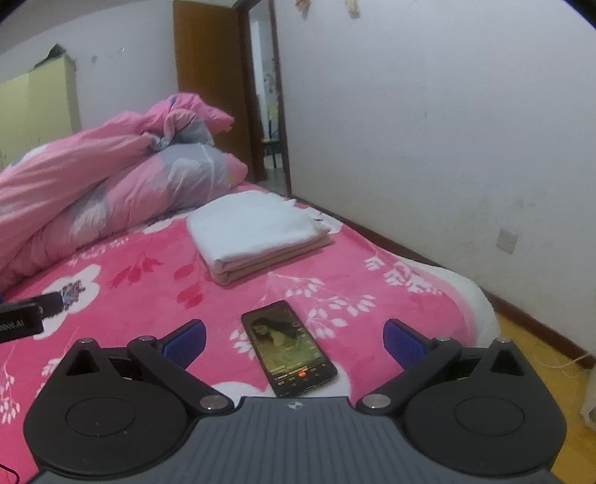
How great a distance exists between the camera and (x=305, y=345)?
337 millimetres

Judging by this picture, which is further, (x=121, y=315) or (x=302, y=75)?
(x=302, y=75)

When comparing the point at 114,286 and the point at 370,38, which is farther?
the point at 370,38

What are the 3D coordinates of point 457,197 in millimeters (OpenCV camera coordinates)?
(686, -248, 1017)

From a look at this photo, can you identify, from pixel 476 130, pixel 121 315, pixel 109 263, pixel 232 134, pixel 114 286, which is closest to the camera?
pixel 121 315

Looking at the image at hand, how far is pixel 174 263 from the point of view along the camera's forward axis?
58.0 centimetres

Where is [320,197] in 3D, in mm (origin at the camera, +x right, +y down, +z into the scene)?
(173, -405, 1917)

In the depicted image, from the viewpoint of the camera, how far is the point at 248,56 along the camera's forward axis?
7.043ft

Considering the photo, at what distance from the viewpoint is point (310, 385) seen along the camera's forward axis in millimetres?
284

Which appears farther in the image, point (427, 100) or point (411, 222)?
point (411, 222)

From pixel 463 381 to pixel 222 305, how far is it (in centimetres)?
41.6

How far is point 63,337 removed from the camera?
14.73 inches

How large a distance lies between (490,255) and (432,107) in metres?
0.67

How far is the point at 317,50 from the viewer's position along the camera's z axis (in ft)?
4.43

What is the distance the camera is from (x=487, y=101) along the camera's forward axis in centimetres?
73.1

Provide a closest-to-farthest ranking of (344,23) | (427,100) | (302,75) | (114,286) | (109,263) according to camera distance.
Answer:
(114,286) < (109,263) < (427,100) < (344,23) < (302,75)

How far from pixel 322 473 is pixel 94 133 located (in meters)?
0.92

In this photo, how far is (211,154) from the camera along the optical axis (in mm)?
880

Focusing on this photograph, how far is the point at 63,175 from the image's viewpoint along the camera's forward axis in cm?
54.4

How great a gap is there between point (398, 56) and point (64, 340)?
1.51 metres

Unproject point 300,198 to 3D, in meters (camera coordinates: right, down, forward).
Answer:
(0.043, -0.451, 2.169)

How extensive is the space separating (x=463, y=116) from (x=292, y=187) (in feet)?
4.98

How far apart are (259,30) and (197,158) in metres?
2.50
